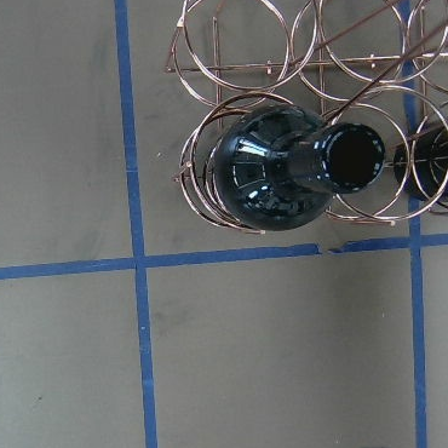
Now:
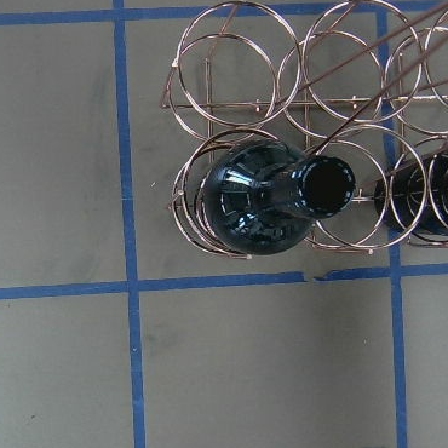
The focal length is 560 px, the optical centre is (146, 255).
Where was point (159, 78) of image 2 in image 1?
[163, 39]
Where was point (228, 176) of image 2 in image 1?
[241, 146]
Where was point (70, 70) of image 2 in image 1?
[68, 34]
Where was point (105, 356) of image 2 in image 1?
[113, 335]
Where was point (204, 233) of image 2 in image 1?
[213, 206]
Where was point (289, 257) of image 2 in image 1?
[305, 229]
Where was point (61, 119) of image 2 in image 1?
[59, 86]
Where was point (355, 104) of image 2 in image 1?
[373, 63]
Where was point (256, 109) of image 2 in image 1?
[267, 71]
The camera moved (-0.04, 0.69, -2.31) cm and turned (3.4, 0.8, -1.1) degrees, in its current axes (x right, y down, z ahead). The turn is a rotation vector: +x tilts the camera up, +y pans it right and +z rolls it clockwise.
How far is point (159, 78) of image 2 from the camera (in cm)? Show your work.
In image 1: (163, 39)
Lens distortion: small
Without the rotation = (163, 39) rotated by (-3.4, -0.8, 1.1) degrees = (159, 77)
Disparity in y = 77 - 78 = -1 px, too small to triangulate
Depth by eye ≈ 49.5 cm
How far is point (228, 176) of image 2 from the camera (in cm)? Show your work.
In image 1: (241, 146)
Lens distortion: small
Without the rotation = (241, 146) rotated by (-3.4, -0.8, 1.1) degrees = (234, 182)
Disparity in x = 234 - 228 = 6 px, too small to triangulate
Depth by eye ≈ 33.5 cm
